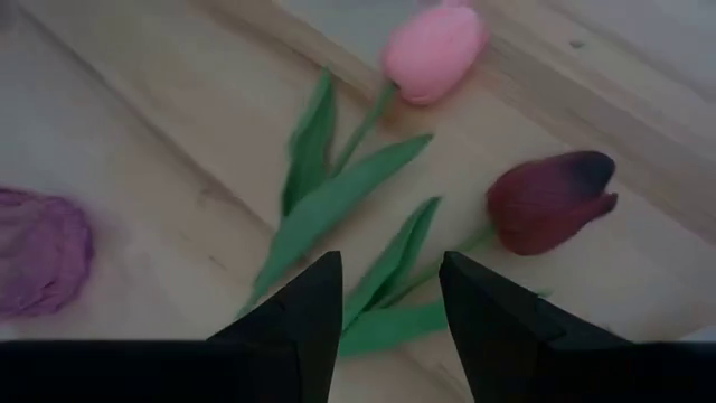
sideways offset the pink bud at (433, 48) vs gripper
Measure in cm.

2.0 centimeters to the right

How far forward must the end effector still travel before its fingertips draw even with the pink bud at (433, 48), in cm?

About 7.2 centimeters

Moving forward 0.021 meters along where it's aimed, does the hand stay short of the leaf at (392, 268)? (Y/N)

Y

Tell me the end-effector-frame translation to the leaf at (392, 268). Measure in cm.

0.3 centimeters to the right, then 2.7 centimeters down, then 4.4 centimeters forward

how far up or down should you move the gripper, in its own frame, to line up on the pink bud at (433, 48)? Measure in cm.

6.3 centimeters up

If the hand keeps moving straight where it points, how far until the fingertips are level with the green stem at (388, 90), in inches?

About 3.2 inches

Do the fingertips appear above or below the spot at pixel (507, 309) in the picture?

Above

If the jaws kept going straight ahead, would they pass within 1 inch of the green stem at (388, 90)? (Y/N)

N

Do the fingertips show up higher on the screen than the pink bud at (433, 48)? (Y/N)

N

